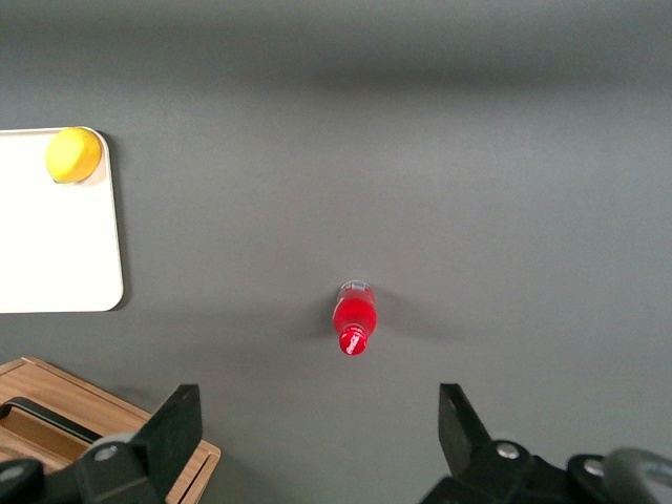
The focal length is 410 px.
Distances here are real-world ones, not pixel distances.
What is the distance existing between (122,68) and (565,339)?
0.751 metres

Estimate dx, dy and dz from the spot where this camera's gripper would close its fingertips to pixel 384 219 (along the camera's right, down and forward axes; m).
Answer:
(0.073, -0.100, 0.425)

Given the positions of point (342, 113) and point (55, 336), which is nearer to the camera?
point (342, 113)

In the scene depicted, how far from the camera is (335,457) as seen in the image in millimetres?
623

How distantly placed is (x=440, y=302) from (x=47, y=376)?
59.3 cm

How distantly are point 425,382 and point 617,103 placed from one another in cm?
47.6

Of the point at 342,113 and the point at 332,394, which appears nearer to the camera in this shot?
the point at 342,113

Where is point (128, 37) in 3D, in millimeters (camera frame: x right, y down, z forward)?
(-301, -305, 568)

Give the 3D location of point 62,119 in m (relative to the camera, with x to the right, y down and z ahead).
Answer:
(-0.406, -0.195, 0.585)

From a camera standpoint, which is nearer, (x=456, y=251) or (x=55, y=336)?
(x=456, y=251)

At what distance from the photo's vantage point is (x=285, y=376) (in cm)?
61.2

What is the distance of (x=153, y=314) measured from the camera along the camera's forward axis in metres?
0.611

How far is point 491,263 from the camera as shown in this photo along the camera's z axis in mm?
580

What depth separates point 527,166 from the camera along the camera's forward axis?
0.563 m

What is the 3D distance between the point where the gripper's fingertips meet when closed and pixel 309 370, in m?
0.472

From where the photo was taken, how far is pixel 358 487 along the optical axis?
628mm

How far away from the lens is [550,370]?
0.594m

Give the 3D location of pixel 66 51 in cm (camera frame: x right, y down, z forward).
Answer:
(-39.2, -28.7, 57.4)

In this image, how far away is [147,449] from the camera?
0.106 metres

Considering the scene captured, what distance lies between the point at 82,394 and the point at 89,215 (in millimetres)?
267

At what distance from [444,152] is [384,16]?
20.3 centimetres

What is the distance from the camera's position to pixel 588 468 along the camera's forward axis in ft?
0.283

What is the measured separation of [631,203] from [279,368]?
0.559 metres

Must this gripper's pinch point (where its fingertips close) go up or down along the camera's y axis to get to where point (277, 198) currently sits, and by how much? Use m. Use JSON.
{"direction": "up", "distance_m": 0.131}

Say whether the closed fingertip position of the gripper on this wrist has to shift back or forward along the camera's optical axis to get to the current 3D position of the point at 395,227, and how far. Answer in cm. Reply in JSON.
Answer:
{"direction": "forward", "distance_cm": 42.5}
